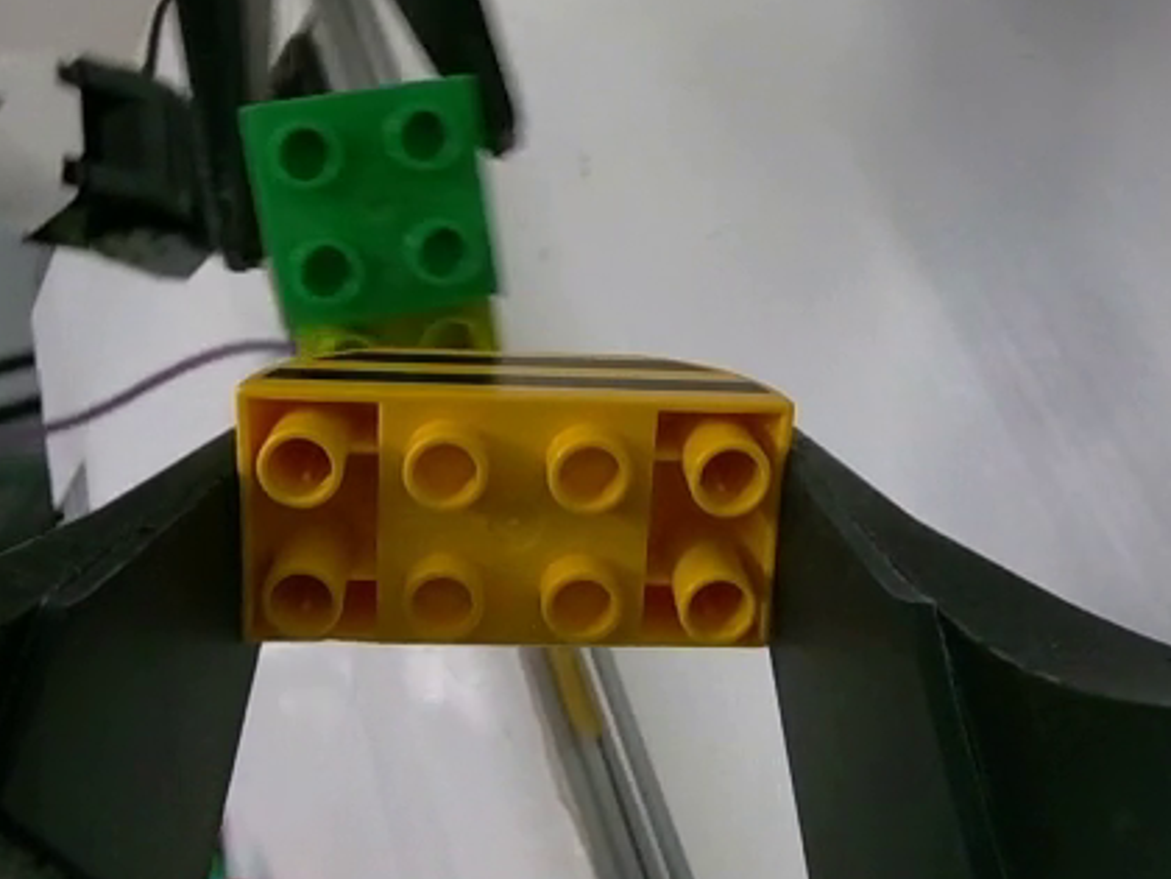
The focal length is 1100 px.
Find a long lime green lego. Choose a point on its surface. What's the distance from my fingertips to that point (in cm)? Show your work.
Where the fingertips would meet: pixel (516, 445), depth ~ 14.9 cm
Long lime green lego: pixel (363, 179), depth ~ 14.9 cm
Ahead = object depth - fingertip depth = 14.9 - 14.9 = 0.0 cm
Right of the fingertips ~ -2.1 cm
Down from the fingertips ~ -3.6 cm
Straight-line distance = sqrt(ahead**2 + right**2 + down**2) = sqrt(0.0**2 + (-2.1)**2 + (-3.6)**2) = 4.2 cm
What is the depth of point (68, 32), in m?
0.798
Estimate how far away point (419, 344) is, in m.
0.155
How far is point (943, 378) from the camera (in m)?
0.299
